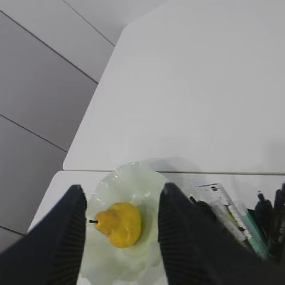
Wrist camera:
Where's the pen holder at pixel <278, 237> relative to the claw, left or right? Pretty sure it's right.
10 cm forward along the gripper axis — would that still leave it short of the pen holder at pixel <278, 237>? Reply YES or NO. NO
